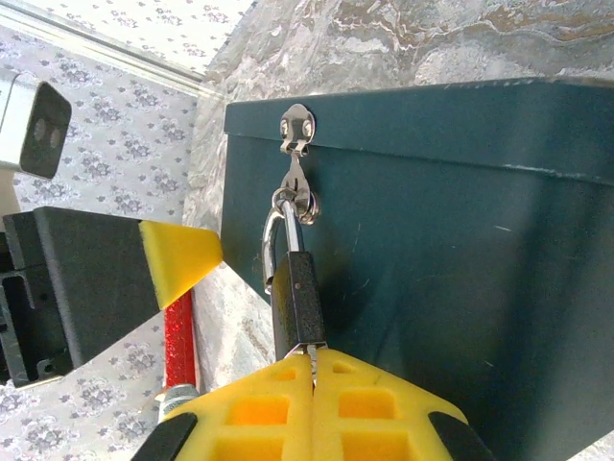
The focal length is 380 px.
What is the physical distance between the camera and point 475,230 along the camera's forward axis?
80 mm

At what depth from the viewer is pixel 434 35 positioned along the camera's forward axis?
0.868 ft

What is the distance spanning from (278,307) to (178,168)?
0.750 m

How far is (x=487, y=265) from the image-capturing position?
77mm

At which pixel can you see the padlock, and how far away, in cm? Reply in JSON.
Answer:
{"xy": [297, 298], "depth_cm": 10.1}

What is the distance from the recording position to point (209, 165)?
0.639 meters

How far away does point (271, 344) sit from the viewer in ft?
1.231

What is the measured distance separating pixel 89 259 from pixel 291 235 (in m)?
0.075

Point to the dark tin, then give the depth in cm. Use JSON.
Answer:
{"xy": [460, 221], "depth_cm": 8.2}

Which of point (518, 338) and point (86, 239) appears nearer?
point (518, 338)

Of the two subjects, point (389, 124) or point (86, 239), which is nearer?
point (389, 124)

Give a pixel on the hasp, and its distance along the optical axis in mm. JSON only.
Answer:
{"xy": [295, 125], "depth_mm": 126}

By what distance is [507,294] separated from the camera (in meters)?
0.074

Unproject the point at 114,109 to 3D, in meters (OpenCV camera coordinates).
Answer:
(-0.385, -0.240, 0.739)

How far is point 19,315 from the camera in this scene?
0.135m

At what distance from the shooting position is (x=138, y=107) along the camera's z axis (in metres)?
0.767

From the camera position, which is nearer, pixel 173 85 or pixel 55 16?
pixel 55 16

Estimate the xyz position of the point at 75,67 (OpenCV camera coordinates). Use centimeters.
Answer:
(-44.6, -31.2, 70.9)

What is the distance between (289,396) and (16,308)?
120 mm

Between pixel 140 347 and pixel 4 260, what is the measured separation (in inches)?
23.71
